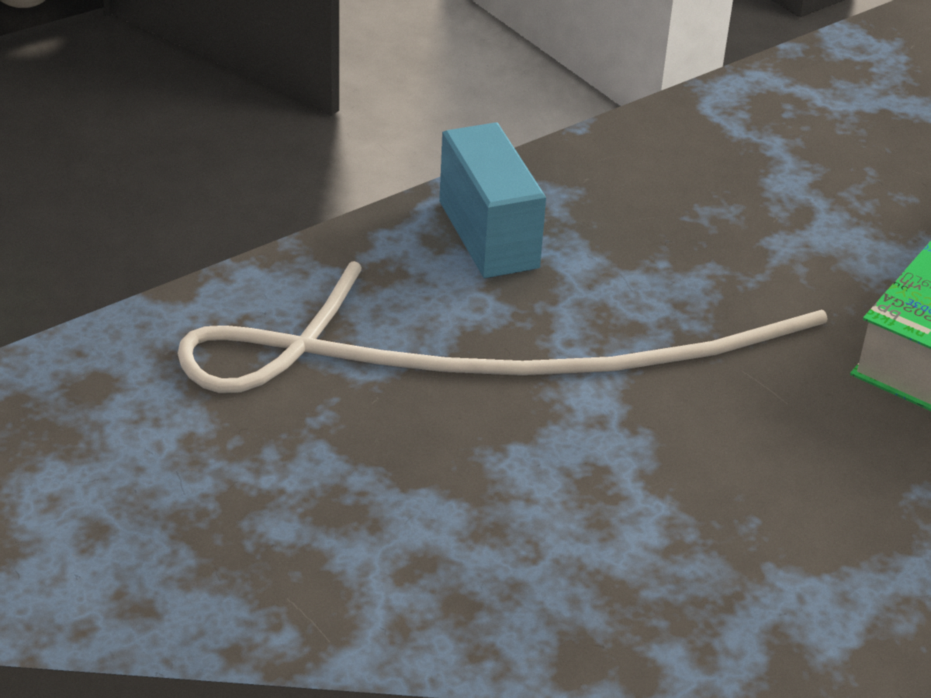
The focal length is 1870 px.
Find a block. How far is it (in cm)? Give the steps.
Pixel: (492, 199)
Endpoints: (452, 129), (532, 269)
Size in pixels = sqrt((532 - 452)^2 + (269 - 129)^2) = 161 px
Physical size ≈ 5.9 cm
Distance from the camera = focal length * physical size / size in pixels = 1870 * 5.9 / 161 = 68.5 cm
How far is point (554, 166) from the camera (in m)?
0.714
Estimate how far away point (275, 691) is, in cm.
49.9
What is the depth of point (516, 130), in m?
2.146
